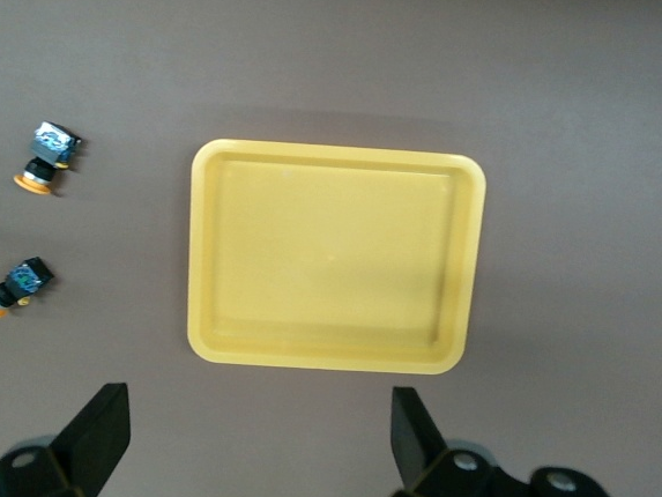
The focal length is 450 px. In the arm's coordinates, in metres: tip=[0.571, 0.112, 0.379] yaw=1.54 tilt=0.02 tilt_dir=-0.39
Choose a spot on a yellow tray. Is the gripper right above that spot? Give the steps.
Yellow tray: at (334, 254)
Going straight down, the gripper lands at: (284, 242)
Error right in the picture ~ 0.059 m
Error up in the picture ~ -0.015 m
Picture right, in the arm's axes = (cos(yaw), sin(yaw)) = (cos(1.54), sin(1.54)) = (0.031, 1.000)
Picture up, in the arm's axes = (-sin(yaw), cos(yaw)) = (-1.000, 0.031)
Move = error right * picture right + error up * picture up = 0.059 * (0.031, 1.000) + (-0.015) * (-1.000, 0.031) = (0.017, 0.059) m
Goal = tip + move = (0.571, 0.112) + (0.017, 0.059) = (0.588, 0.171) m
Length of the move = sqrt(0.017**2 + 0.059**2) = 0.061 m
Lined up (within 0.02 m)? 0.061 >= 0.02, so no
